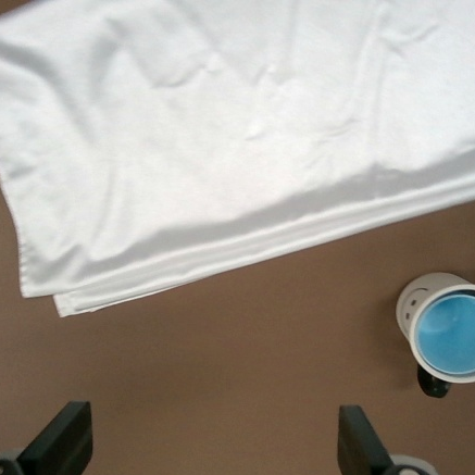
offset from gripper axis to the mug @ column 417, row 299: Right 180 mm, then up 8 mm.
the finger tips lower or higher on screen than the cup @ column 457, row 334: Lower.
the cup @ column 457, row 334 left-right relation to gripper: Right.
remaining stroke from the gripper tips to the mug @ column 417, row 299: 244 mm.
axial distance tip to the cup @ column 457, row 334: 274 mm.
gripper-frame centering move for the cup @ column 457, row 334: Right 235 mm, then down 34 mm.
